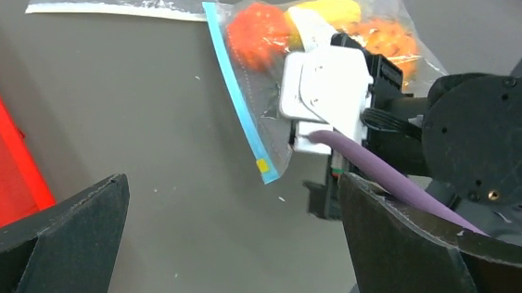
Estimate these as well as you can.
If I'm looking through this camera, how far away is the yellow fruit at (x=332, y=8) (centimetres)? approximately 45.5 centimetres
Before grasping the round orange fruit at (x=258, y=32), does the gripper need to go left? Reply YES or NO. NO
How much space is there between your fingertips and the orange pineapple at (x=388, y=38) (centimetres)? approximately 33.0 centimetres
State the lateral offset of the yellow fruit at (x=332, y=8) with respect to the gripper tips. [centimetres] right 12.5 centimetres
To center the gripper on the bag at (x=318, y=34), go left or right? right
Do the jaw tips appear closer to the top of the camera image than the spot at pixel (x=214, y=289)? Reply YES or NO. YES
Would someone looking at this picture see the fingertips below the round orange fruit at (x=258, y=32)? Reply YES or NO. YES
